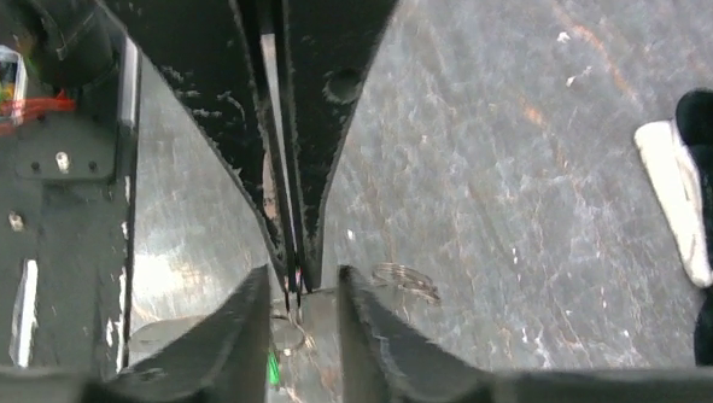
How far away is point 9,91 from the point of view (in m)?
0.38

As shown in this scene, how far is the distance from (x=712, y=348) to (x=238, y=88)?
1.476ft

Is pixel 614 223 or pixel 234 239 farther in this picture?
pixel 614 223

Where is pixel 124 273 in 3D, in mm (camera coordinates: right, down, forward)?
(-163, 51, 352)

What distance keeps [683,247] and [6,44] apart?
52.1 centimetres

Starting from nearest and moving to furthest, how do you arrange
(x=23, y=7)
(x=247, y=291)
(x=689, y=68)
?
(x=247, y=291) → (x=23, y=7) → (x=689, y=68)

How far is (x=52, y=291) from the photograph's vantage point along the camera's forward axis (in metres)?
0.34

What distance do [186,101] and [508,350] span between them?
0.35 meters

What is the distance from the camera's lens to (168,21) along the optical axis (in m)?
0.08

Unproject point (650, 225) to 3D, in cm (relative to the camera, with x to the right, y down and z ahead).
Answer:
(24.4, 2.0, 45.5)

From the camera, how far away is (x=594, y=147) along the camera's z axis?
0.47m

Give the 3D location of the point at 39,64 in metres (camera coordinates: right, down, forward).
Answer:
(-0.216, -0.093, 0.338)

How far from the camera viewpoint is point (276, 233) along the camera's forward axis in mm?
141

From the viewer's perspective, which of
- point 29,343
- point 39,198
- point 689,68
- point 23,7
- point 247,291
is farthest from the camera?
point 689,68

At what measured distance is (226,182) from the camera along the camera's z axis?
0.39 m

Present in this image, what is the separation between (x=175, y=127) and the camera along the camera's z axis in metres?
0.40

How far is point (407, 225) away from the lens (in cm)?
41.1

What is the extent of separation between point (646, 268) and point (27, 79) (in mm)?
509

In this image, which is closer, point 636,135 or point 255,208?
point 255,208

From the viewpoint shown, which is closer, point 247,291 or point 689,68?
point 247,291

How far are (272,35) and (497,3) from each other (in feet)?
1.51

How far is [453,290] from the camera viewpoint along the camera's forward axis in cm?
40.0

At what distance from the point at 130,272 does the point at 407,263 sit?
20.3cm
